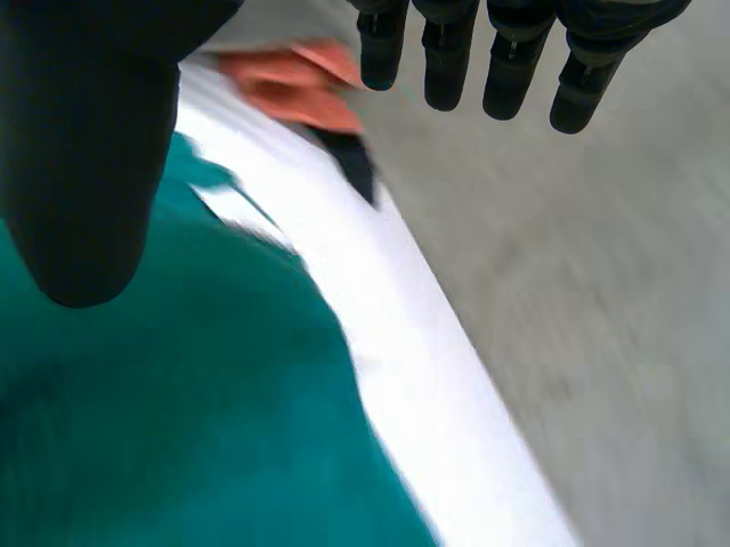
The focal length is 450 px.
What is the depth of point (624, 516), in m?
0.50
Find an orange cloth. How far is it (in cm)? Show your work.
Position in the image: (292, 82)
Endpoints: (290, 47), (290, 121)
Size in the image = 121 − 47 = 74 px
Real size ≈ 7.3 cm
Distance from the camera = focal length × real size / size in the image = 450 × 7.3 / 74 = 44.4 cm
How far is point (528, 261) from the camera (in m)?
0.59
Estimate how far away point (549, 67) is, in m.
0.62
